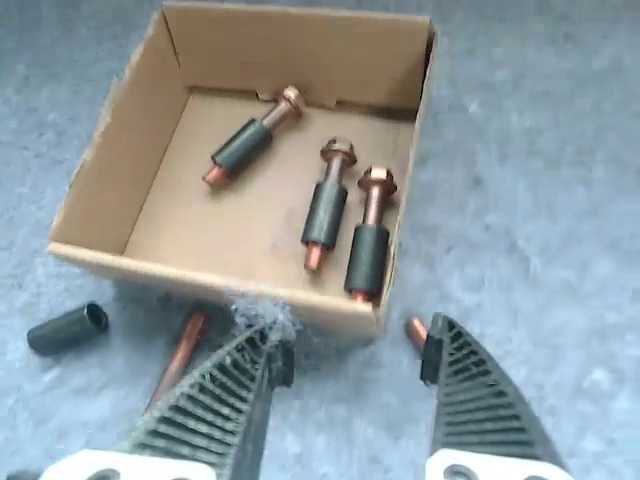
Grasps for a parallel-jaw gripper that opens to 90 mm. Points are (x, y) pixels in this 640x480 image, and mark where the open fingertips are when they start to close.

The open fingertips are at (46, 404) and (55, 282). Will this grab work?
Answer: Yes

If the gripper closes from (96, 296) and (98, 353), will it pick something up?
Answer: No

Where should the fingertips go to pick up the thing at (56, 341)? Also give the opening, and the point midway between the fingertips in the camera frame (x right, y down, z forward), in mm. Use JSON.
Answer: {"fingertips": [[60, 284], [83, 387]], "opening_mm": 61, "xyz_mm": [-137, 49, 239]}

